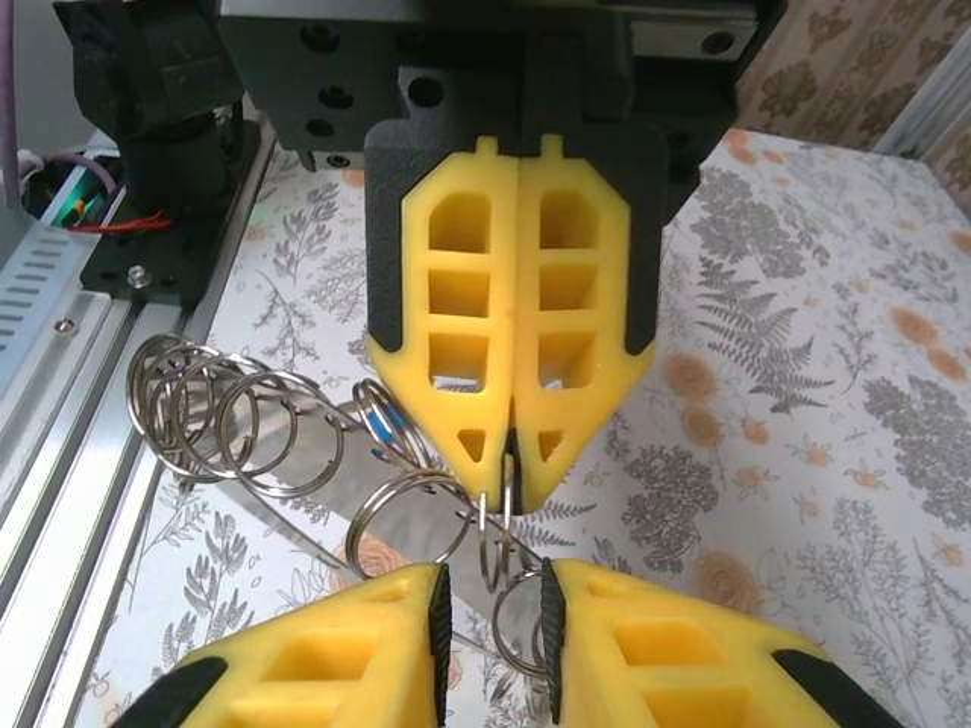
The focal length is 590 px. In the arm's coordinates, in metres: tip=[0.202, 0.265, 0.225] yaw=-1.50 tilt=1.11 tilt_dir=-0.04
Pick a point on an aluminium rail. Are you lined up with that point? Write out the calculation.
Aluminium rail: pixel (61, 379)
Going straight down, the gripper lands: below the picture
Error right in the picture: about -0.200 m
Error up in the picture: about 0.168 m
Picture right, in the arm's axes = (cos(yaw), sin(yaw)) = (cos(-1.50), sin(-1.50)) = (0.071, -0.997)
Picture up, in the arm's axes = (-sin(yaw), cos(yaw)) = (0.997, 0.071)
Move = error right * picture right + error up * picture up = -0.200 * (0.071, -0.997) + 0.168 * (0.997, 0.071) = (0.153, 0.211) m
Goal = tip + move = (0.202, 0.265) + (0.153, 0.211) = (0.355, 0.476) m
Length of the move = sqrt(0.153^2 + 0.211^2) = 0.261 m
Lined up (within 0.02 m)? 0.261 >= 0.02, so no
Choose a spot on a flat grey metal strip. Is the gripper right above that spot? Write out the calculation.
Flat grey metal strip: pixel (352, 483)
Going straight down, the gripper lands: below the picture
Error right in the picture: about -0.032 m
Error up in the picture: about 0.119 m
Picture right, in the arm's axes = (cos(yaw), sin(yaw)) = (cos(-1.50), sin(-1.50)) = (0.071, -0.997)
Picture up, in the arm's axes = (-sin(yaw), cos(yaw)) = (0.997, 0.071)
Move = error right * picture right + error up * picture up = -0.032 * (0.071, -0.997) + 0.119 * (0.997, 0.071) = (0.116, 0.040) m
Goal = tip + move = (0.202, 0.265) + (0.116, 0.040) = (0.318, 0.305) m
Length of the move = sqrt(0.116^2 + 0.040^2) = 0.123 m
Lined up (within 0.02 m)? 0.123 >= 0.02, so no
